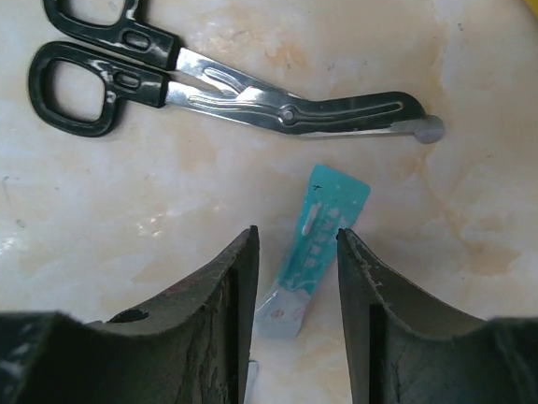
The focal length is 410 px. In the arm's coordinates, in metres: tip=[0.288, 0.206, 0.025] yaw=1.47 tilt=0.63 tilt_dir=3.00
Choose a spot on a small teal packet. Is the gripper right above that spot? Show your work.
Small teal packet: pixel (336, 194)
Where the gripper would land: (297, 230)
Error right in the picture ~ 0.015 m
Error up in the picture ~ 0.015 m
Picture right, in the arm's axes = (cos(yaw), sin(yaw)) = (cos(1.47), sin(1.47)) = (0.101, 0.995)
Picture up, in the arm's axes = (-sin(yaw), cos(yaw)) = (-0.995, 0.101)
Move = error right * picture right + error up * picture up = 0.015 * (0.101, 0.995) + 0.015 * (-0.995, 0.101) = (-0.013, 0.016) m
Target = tip + move = (0.288, 0.206) + (-0.013, 0.016) = (0.275, 0.222) m
Length of the move = sqrt((-0.013)**2 + 0.016**2) = 0.021 m
Lined up (within 0.02 m)? 0.021 >= 0.02, so no
